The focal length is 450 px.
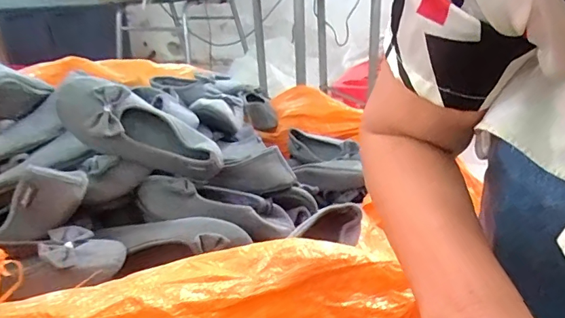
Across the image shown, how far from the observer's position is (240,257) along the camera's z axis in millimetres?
384

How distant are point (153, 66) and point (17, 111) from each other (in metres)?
0.745

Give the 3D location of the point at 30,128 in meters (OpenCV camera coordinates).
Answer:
(-0.364, -0.044, 0.652)

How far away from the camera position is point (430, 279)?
28.6cm

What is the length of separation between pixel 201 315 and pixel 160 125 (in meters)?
0.404

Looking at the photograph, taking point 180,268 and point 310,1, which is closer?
point 180,268

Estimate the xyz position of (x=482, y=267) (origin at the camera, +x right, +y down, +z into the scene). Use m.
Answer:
(0.122, 0.066, 0.276)

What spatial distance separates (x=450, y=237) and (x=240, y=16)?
1988mm

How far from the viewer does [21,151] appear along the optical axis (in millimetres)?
636

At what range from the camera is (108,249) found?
0.570 meters

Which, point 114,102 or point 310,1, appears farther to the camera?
point 310,1

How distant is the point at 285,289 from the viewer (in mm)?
375

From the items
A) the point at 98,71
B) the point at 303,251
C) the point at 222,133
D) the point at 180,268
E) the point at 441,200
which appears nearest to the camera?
the point at 441,200

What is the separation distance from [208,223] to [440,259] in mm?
405

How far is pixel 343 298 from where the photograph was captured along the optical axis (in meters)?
0.412

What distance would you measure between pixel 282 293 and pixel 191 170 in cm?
35.0

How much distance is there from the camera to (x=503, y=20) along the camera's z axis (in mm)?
257

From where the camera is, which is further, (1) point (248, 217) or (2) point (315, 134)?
(2) point (315, 134)

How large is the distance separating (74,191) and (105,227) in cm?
8.2

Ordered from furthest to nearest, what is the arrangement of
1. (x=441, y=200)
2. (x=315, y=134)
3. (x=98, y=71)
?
1. (x=98, y=71)
2. (x=315, y=134)
3. (x=441, y=200)

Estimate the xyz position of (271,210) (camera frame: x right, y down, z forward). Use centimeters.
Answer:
(-1.7, 8.0, 70.4)

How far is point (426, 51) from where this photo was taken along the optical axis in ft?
0.972

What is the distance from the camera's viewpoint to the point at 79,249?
1.826 feet
